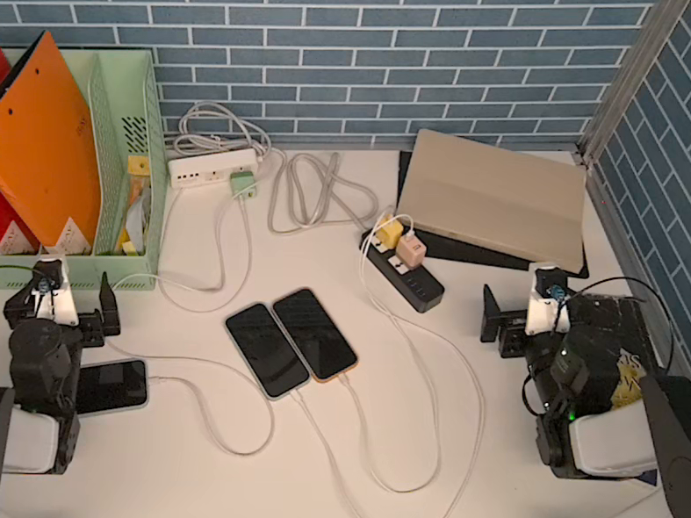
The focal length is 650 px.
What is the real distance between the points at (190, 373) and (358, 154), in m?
0.534
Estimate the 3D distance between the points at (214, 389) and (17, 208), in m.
0.380
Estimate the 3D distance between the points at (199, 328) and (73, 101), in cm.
40.2
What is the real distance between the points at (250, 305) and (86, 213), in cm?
30.1
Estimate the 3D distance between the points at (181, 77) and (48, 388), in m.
0.619
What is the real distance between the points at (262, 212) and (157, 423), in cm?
40.5
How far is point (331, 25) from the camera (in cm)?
106.0
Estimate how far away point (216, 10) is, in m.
1.047
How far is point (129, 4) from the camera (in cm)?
103.9
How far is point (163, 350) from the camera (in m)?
0.972
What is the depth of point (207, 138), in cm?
120.7
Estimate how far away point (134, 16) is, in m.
1.052
